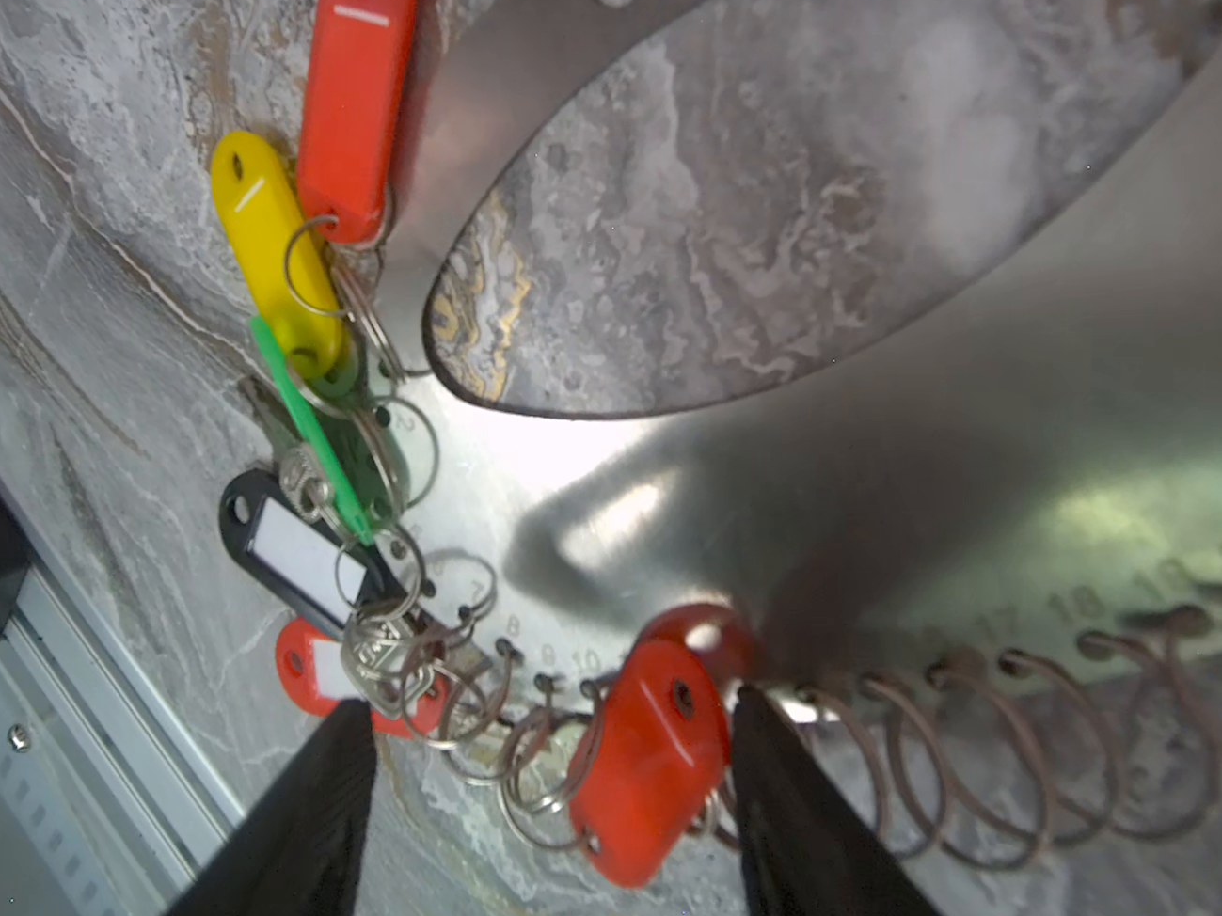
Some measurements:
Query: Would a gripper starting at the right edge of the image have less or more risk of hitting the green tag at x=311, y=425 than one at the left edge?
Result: less
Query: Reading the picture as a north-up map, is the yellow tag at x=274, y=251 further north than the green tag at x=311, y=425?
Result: yes
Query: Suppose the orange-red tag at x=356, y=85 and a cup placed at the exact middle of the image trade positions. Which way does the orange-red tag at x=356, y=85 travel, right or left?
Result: right
